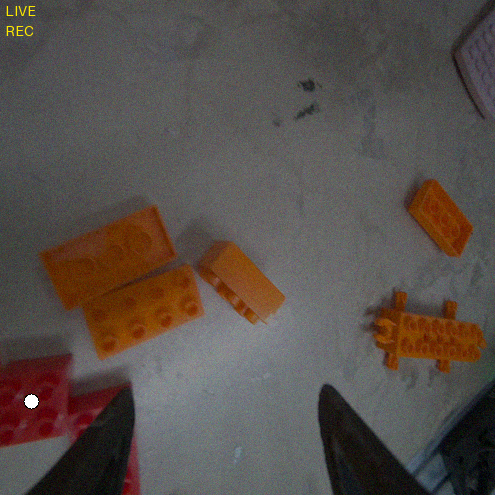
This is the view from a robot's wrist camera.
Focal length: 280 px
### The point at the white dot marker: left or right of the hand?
Left

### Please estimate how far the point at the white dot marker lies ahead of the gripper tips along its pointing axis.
27 mm

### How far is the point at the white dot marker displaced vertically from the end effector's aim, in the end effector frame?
39 mm down

